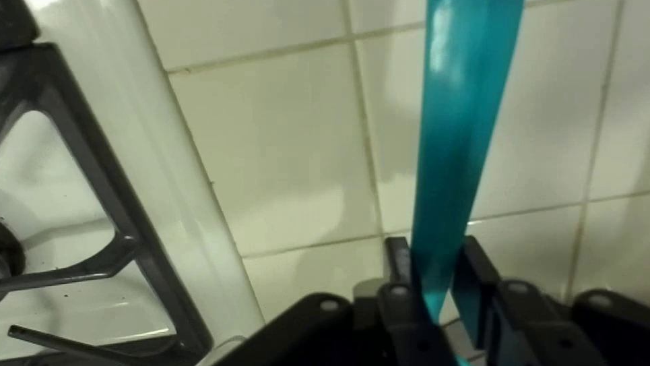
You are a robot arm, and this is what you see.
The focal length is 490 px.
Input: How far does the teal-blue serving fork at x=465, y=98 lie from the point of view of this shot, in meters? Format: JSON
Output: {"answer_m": 0.108}
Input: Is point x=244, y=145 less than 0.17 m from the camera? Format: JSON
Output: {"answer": false}
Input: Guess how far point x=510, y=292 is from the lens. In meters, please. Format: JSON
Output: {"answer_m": 0.123}
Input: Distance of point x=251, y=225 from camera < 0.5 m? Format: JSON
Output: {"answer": true}
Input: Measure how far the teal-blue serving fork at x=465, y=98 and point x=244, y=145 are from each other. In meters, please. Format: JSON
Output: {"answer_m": 0.150}
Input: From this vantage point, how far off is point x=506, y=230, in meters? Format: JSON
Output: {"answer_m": 0.277}
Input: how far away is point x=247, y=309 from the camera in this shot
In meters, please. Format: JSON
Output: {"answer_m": 0.317}
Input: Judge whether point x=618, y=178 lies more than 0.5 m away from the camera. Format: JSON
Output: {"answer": false}
